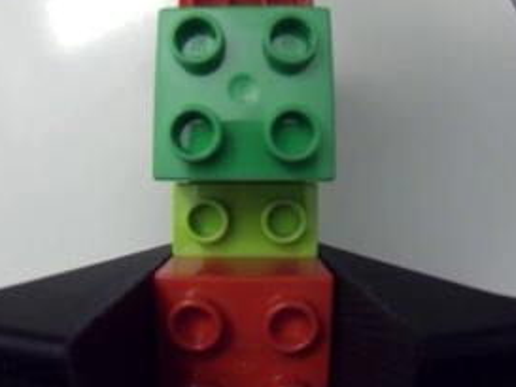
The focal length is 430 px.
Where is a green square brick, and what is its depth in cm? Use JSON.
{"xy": [242, 125], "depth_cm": 7.7}
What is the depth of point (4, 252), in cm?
18.9
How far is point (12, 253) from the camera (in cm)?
18.9
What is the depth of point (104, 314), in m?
0.051
